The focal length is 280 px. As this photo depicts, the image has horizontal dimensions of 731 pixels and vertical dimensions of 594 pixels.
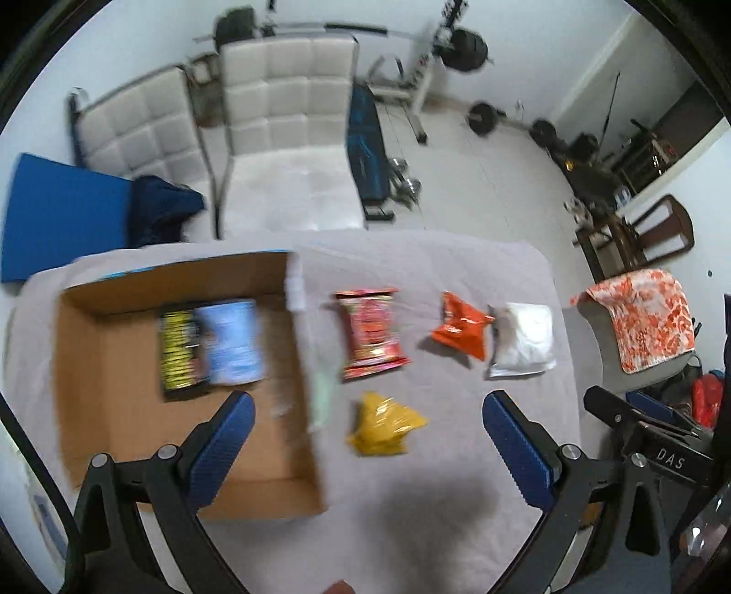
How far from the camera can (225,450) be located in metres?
0.081

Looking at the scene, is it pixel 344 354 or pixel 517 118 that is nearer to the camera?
pixel 344 354

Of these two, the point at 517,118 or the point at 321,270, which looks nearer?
the point at 321,270

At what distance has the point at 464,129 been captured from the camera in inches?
68.15

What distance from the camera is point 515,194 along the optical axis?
1582mm

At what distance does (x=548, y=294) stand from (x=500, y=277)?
0.121 m

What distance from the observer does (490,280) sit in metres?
0.424

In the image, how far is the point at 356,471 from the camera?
303mm

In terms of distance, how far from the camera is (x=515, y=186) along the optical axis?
63.60 inches

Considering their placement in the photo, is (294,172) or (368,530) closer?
(368,530)

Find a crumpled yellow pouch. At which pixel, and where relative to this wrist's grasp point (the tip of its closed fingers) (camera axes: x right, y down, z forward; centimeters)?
[384,423], offset (1.8, 9.3, 15.9)

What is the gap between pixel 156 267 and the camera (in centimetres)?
22.9

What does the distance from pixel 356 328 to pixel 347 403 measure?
9.3 cm

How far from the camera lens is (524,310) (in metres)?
0.367

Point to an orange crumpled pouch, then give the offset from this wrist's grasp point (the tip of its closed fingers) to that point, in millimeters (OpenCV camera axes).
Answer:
(462,329), offset (124, -5, 224)

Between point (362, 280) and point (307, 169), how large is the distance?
0.612m

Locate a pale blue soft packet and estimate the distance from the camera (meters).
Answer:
[231, 341], 0.280 meters

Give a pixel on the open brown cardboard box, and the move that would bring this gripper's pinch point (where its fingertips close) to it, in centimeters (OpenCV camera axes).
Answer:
(151, 411), offset (-28.8, 10.5, 13.8)

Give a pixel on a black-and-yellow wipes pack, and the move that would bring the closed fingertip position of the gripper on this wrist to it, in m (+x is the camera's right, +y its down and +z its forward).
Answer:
(178,347), offset (-0.237, 0.016, 0.158)

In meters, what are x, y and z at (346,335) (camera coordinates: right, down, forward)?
(-0.028, 0.036, 0.353)

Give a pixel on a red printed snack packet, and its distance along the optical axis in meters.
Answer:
[373, 334], 0.344 meters

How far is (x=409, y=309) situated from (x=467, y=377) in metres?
0.127

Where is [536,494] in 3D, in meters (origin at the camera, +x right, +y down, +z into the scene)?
(0.052, 0.059, 0.061)
